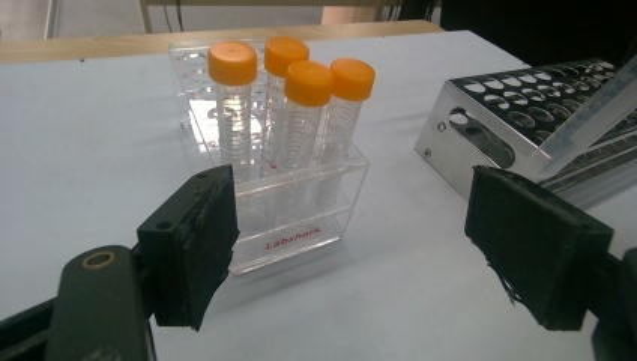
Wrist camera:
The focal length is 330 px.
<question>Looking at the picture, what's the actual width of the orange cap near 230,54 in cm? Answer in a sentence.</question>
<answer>The orange cap near 230,54 is approximately 2.0 cm in width.</answer>
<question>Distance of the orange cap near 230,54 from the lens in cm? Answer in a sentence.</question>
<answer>From the viewpoint of this photo, the orange cap near 230,54 is 13.6 cm away.</answer>
